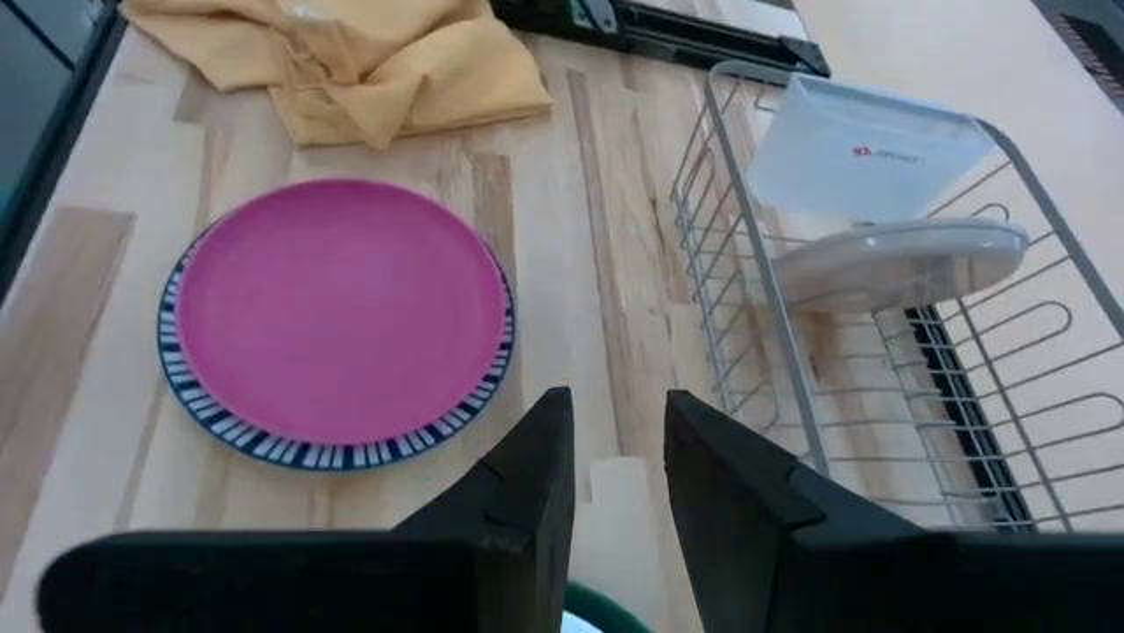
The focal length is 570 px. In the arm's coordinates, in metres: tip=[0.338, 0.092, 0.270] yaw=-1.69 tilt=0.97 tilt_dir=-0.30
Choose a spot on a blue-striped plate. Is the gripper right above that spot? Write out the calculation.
Blue-striped plate: pixel (302, 456)
Spot straight below the gripper: (465, 601)
Gap right in the picture: about -0.101 m
Gap up in the picture: about 0.064 m
Picture right, in the arm's axes = (cos(yaw), sin(yaw)) = (cos(-1.69), sin(-1.69)) = (-0.119, -0.993)
Picture up, in the arm's axes = (-sin(yaw), cos(yaw)) = (0.993, -0.119)
Move = gap right * picture right + gap up * picture up = -0.101 * (-0.119, -0.993) + 0.064 * (0.993, -0.119) = (0.076, 0.093) m
Goal = tip + move = (0.338, 0.092) + (0.076, 0.093) = (0.414, 0.185) m
Length of the move = sqrt(0.076^2 + 0.093^2) = 0.120 m
Lined up (within 0.02 m)? 0.120 >= 0.02, so no
